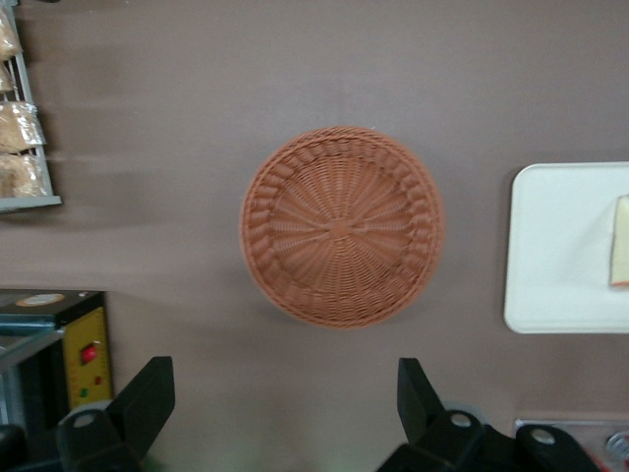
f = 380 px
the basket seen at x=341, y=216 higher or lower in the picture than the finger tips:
Higher.
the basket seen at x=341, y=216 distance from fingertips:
17.0 inches.
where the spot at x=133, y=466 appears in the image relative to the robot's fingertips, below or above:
Below.
